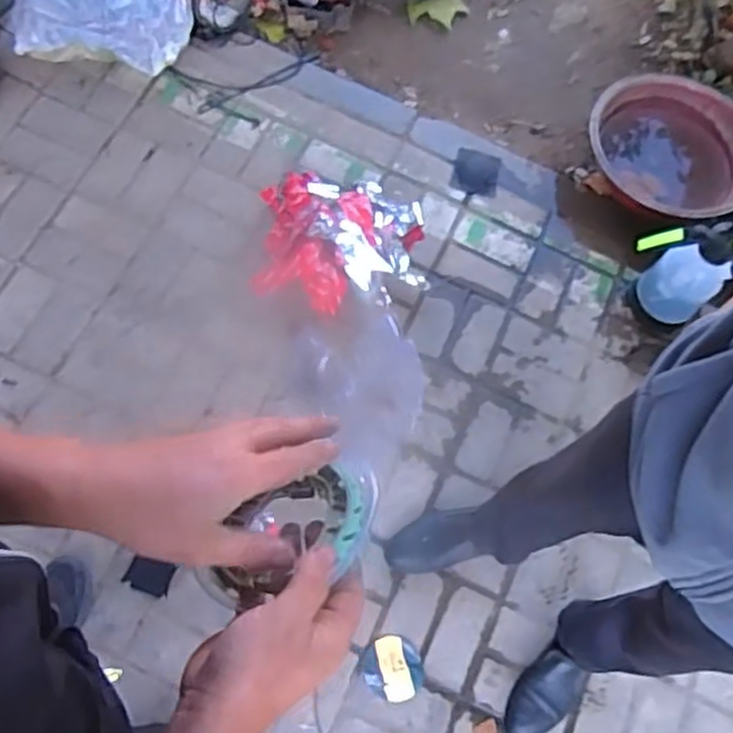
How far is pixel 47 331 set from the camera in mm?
1529

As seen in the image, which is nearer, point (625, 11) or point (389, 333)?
point (389, 333)

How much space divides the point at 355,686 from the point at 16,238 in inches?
44.30

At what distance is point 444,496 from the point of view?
1.450 meters

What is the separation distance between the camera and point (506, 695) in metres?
1.330

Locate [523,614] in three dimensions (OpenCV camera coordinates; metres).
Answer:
(0.294, 0.466, 1.395)

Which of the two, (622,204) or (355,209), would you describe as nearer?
(355,209)

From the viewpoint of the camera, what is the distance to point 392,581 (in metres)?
1.399

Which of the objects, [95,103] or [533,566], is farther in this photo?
[95,103]

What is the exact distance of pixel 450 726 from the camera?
1317 mm

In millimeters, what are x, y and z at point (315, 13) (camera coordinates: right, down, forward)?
(-125, -847, 1837)

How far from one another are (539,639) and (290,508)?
3.364 ft

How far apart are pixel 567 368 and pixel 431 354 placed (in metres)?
0.293

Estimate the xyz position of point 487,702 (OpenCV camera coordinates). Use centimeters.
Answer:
(21.6, 60.4, 132.8)

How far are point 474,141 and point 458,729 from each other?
4.189 ft

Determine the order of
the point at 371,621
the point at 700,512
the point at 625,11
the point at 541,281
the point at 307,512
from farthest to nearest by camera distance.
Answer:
1. the point at 625,11
2. the point at 541,281
3. the point at 371,621
4. the point at 700,512
5. the point at 307,512

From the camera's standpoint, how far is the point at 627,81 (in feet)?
5.877

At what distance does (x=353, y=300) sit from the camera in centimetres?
153.9

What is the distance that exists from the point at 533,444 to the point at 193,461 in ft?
3.992

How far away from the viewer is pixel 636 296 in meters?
1.680

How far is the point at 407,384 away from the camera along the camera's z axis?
5.015ft

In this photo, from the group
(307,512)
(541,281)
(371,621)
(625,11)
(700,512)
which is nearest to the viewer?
(307,512)

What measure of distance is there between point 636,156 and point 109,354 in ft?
4.914
